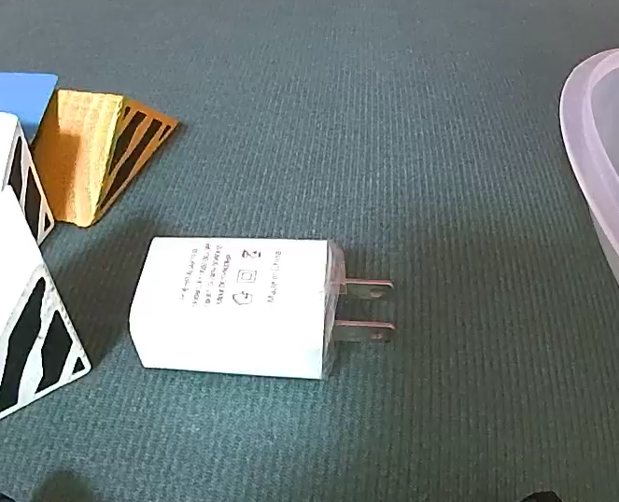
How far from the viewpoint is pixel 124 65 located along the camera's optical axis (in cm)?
24.0

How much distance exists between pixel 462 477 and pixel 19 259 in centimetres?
10.7

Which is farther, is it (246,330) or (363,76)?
(363,76)

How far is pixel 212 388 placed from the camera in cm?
12.9

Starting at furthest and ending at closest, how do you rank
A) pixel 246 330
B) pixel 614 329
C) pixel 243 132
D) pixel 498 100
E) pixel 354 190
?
pixel 498 100 > pixel 243 132 > pixel 354 190 > pixel 614 329 > pixel 246 330

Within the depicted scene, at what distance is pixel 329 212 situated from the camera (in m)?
0.17

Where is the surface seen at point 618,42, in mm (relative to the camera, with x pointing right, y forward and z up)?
(183, 292, 129)

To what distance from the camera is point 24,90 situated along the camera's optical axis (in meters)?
0.16

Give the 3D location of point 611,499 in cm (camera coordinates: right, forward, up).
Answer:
(7.1, 11.0, -5.4)

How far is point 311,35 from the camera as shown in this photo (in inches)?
10.22

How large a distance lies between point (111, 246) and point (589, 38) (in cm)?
28.2

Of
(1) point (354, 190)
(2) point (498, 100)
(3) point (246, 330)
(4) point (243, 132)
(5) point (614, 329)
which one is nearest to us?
(3) point (246, 330)

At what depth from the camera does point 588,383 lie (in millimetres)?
132

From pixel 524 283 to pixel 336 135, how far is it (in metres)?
0.08

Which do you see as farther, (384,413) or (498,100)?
(498,100)

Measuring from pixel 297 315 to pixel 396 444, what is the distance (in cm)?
3.6

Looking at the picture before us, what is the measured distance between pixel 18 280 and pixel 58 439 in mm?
38

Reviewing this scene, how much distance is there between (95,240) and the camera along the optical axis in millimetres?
162

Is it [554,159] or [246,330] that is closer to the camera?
[246,330]

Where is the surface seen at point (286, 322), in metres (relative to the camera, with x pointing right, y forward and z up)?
(-0.005, 0.118, -0.015)

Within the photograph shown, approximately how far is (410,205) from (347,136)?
0.130ft

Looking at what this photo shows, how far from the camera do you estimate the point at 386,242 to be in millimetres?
165

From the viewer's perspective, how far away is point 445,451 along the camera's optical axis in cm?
12.0
